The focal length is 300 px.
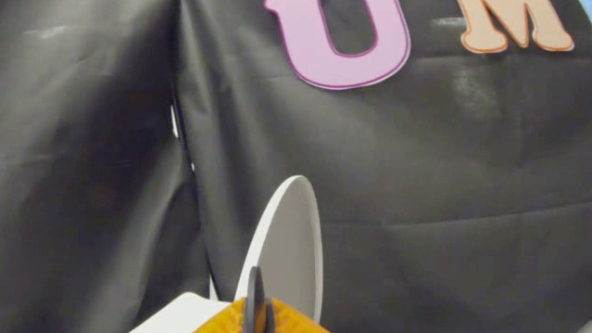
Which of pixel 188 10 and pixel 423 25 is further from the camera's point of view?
pixel 188 10

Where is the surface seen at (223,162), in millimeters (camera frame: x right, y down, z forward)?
(-142, -8, 577)

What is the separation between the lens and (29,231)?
10.42 inches

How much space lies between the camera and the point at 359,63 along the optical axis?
20.97 inches

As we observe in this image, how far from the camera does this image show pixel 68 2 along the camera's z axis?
0.333 metres

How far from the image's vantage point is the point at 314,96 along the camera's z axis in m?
0.556

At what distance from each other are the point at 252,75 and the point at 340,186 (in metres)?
0.310

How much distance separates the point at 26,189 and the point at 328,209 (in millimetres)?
502

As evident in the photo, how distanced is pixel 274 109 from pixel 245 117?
62 mm

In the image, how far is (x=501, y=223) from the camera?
0.468 meters

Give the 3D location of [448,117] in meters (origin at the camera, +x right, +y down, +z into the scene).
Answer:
(0.284, -0.102, 0.492)

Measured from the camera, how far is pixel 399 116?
51.6cm

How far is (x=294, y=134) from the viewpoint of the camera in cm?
56.3

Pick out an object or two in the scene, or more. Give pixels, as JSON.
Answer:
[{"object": "toilet lid", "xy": [293, 243]}]

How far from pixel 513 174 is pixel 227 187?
571mm

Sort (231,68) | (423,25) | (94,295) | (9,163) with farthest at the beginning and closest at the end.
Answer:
(231,68)
(423,25)
(94,295)
(9,163)

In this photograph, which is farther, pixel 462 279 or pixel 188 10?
pixel 188 10

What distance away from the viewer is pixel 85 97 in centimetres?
37.2
